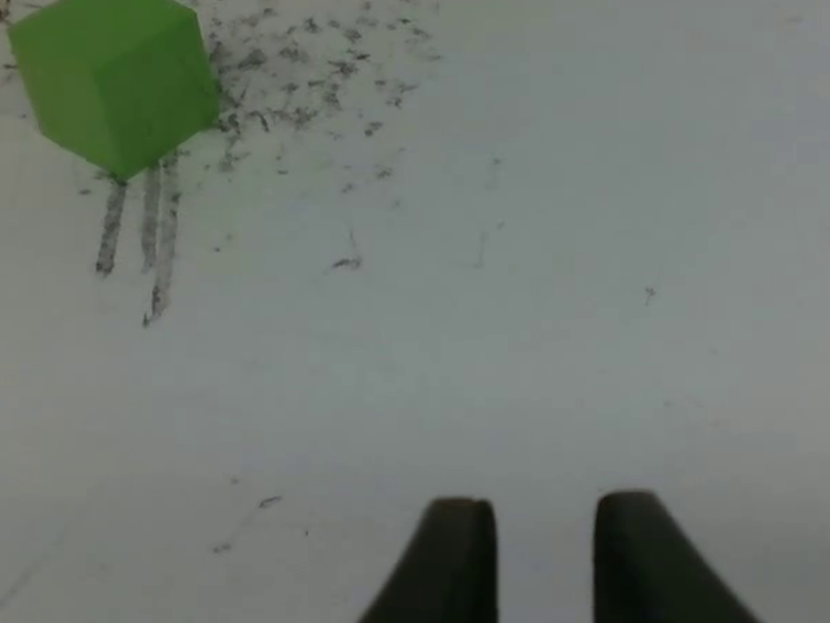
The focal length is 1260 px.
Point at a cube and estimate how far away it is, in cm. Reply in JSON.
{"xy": [108, 49], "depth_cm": 30.7}
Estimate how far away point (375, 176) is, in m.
0.322
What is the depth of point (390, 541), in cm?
24.3
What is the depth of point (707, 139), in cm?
33.0
